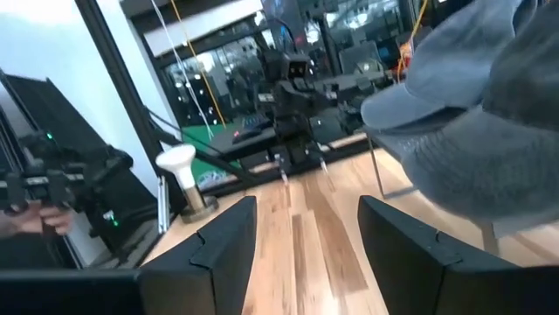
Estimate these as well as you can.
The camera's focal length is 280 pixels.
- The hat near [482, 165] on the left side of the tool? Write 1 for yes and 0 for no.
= 0
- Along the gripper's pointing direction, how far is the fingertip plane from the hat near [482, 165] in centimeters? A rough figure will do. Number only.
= 7
